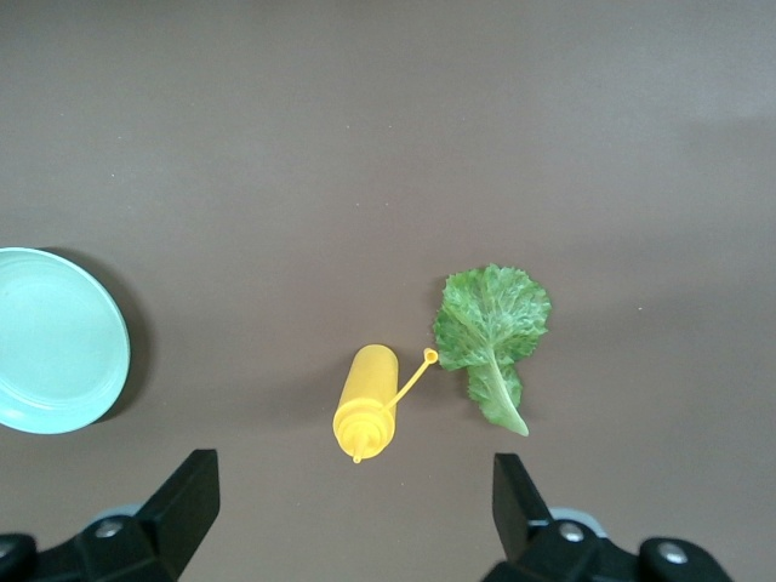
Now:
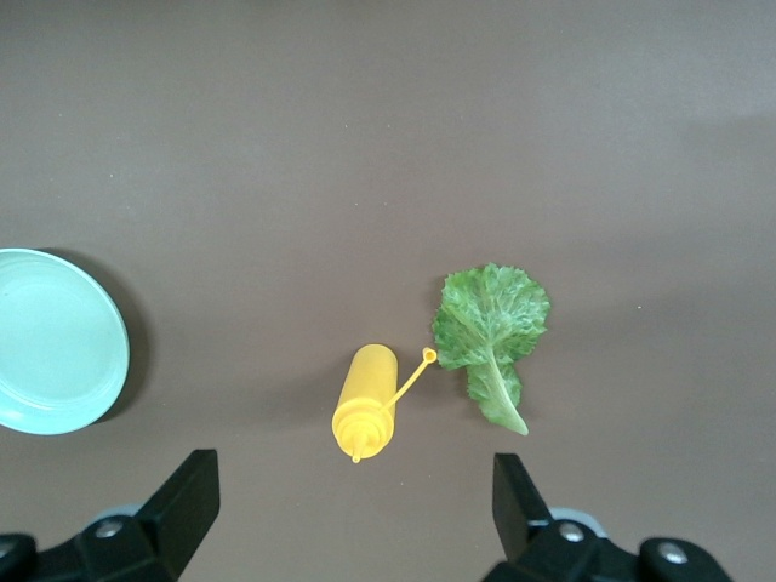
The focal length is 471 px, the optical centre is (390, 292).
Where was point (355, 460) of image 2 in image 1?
[356, 460]
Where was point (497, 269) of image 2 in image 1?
[498, 270]
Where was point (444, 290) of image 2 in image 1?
[445, 291]
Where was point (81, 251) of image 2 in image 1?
[82, 251]
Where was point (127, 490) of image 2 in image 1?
[127, 490]
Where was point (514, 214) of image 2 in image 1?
[515, 214]
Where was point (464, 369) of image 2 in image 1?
[465, 369]
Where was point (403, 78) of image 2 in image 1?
[404, 78]
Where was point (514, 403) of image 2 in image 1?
[515, 403]
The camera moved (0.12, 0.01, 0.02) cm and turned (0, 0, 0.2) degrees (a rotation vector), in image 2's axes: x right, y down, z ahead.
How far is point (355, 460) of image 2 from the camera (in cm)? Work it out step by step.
In image 1: (356, 460)
Lens distortion: small
With the camera's turn undone = (356, 460) rotated by (0, 0, -0.2) degrees = (357, 460)
Disparity in x = 357 - 355 = 2 px, too small to triangulate
Estimated depth: about 32.3 cm
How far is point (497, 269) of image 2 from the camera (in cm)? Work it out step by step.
In image 1: (498, 270)
Lens distortion: small
With the camera's turn undone = (498, 270) rotated by (0, 0, -0.2) degrees = (498, 270)
Disparity in x = 498 - 497 = 1 px, too small to triangulate
Estimated depth: about 45.9 cm
